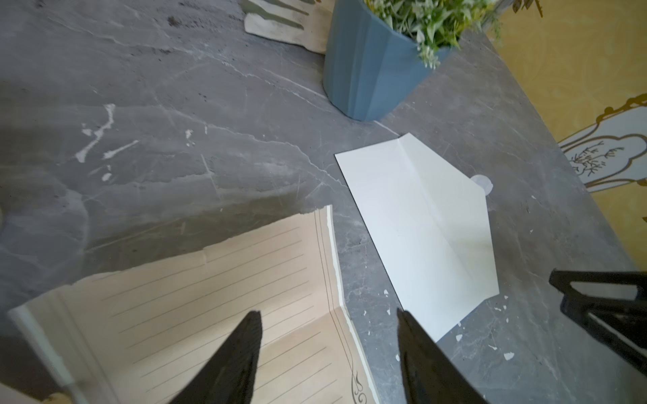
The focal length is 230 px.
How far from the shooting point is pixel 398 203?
0.284m

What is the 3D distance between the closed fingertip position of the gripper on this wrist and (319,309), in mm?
122

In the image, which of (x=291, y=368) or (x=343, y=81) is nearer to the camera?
(x=291, y=368)

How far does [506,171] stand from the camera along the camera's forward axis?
0.385 metres

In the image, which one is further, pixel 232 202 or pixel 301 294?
pixel 232 202

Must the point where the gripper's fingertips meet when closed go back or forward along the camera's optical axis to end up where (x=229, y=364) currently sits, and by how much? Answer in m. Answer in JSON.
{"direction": "back", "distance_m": 0.026}

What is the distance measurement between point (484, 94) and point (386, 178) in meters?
0.338

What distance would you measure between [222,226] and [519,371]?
35.8 centimetres

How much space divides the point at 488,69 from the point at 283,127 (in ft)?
1.667

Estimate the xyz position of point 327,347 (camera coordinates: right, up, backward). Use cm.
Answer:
(0.2, -12.6, -20.0)

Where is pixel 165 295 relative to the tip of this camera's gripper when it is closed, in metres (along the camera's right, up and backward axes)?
(-0.103, -0.010, -0.051)

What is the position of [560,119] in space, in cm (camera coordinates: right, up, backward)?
(54.7, 16.5, -52.3)

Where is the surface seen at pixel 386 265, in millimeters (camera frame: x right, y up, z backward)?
(67, -72, -248)

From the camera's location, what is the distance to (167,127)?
225 millimetres

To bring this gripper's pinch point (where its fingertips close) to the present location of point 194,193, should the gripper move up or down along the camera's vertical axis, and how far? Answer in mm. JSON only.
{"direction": "up", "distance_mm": 52}

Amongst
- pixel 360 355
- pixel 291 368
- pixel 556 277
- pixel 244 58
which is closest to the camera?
pixel 291 368

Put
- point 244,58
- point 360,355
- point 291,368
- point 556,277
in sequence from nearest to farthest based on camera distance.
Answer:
point 291,368 → point 360,355 → point 556,277 → point 244,58

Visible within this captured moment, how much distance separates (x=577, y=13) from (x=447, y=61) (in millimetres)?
309

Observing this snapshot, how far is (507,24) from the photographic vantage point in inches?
22.84

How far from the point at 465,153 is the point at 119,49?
0.469 meters

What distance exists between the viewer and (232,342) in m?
0.075

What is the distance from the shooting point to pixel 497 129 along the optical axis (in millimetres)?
424

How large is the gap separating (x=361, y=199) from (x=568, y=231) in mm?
392

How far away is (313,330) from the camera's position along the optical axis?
0.664ft

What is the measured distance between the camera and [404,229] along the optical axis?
27.3cm

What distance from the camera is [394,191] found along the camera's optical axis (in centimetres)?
28.9

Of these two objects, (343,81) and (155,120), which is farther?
(343,81)
